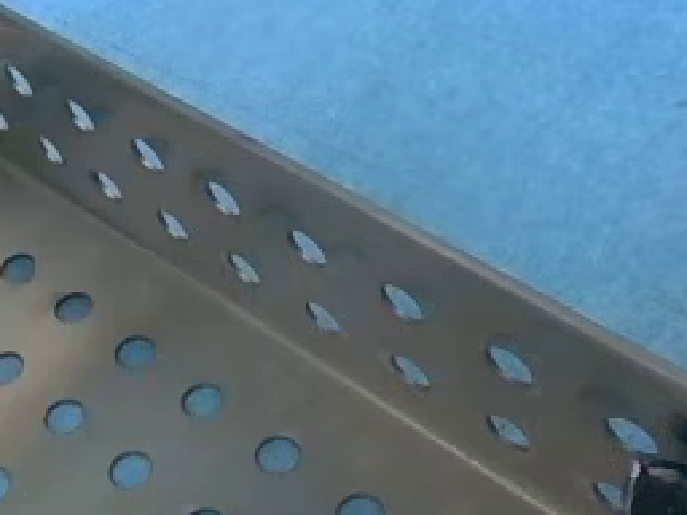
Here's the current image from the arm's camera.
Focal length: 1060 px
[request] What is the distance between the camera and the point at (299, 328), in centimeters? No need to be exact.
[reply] Close to 15 centimeters.
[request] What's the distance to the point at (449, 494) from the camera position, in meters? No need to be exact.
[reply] 0.14 meters from the camera.
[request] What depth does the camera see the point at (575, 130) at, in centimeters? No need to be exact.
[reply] It's 17 centimeters away.
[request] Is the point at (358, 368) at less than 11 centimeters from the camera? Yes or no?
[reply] no
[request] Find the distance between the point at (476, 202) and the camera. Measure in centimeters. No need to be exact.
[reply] Roughly 17 centimeters from the viewpoint.
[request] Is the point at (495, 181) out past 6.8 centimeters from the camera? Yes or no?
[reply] yes
